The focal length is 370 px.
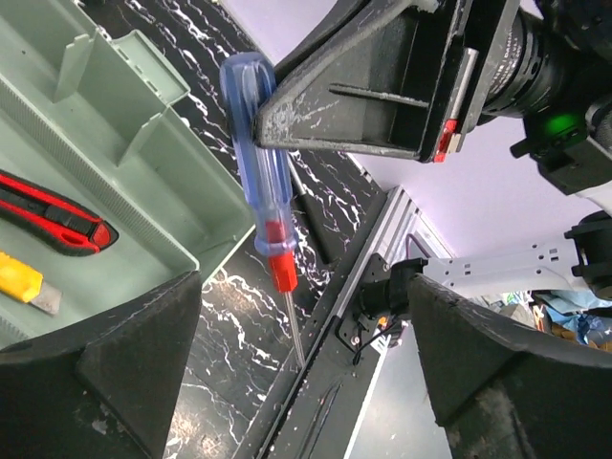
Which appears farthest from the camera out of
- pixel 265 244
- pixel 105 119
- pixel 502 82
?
pixel 105 119

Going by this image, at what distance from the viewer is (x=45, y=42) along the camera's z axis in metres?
0.419

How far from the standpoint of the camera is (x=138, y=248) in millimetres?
333

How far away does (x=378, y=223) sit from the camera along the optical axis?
78.2 cm

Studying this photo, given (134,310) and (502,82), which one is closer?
(134,310)

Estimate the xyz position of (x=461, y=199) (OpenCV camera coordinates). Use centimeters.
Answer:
(34.6, -7.5, 83.4)

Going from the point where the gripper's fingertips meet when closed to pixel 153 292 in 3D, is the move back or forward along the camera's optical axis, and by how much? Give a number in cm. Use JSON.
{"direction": "back", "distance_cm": 3.1}

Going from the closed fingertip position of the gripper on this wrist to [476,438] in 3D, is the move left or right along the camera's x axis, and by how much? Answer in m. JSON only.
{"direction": "right", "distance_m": 0.043}

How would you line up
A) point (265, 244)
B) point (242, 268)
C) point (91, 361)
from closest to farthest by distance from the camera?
point (91, 361) → point (265, 244) → point (242, 268)

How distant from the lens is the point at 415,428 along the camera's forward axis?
66.4 cm

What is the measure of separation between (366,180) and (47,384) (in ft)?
2.516

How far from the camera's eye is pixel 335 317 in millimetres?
619

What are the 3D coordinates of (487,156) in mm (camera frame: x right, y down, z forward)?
(364, -155, 750)

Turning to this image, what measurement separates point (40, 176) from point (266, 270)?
327 mm

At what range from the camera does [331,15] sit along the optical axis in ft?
0.520

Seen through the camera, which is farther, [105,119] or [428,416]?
[428,416]

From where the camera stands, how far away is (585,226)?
424mm

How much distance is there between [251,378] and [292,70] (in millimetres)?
445

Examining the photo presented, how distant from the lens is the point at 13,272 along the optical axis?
0.759 ft

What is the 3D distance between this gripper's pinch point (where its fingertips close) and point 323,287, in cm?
48.8

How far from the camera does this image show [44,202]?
0.283 meters

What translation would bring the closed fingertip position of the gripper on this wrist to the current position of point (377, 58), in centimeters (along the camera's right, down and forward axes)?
(3.0, -9.0, 0.2)

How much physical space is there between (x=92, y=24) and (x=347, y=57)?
0.372m

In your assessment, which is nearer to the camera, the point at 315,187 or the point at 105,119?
the point at 105,119

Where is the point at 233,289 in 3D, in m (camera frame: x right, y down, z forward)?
(-0.103, 0.079, 0.524)

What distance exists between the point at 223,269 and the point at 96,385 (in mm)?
454
